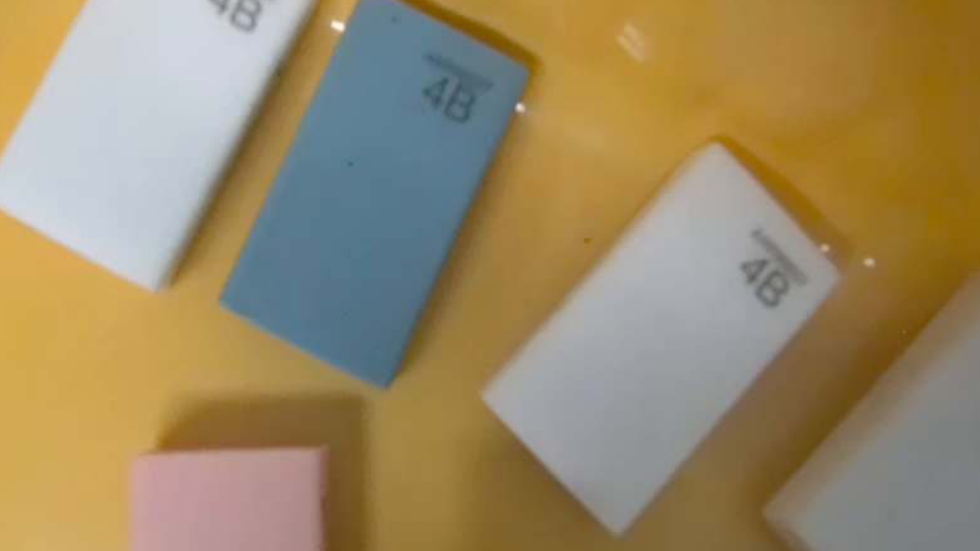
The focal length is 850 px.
(1) How wide is the blue eraser @ (394, 147), for grasping purposes?
Solution: Approx. 2.4 cm.
(2) Length of the blue eraser @ (394, 147) (longest side)?
Solution: Approx. 4.4 cm.
